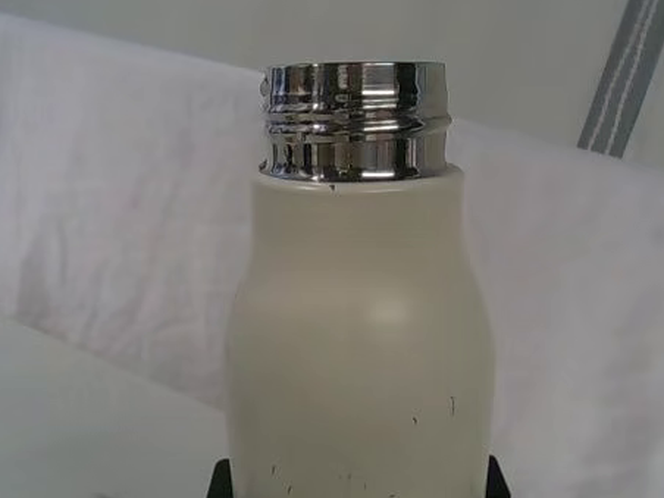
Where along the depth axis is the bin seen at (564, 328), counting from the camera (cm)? I can't spot any bin.
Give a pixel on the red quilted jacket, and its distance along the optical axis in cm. I don't see the red quilted jacket anywhere in the frame.
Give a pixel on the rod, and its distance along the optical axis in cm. No rod in view, so I can't say.
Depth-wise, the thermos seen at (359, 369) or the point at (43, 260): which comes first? the thermos seen at (359, 369)
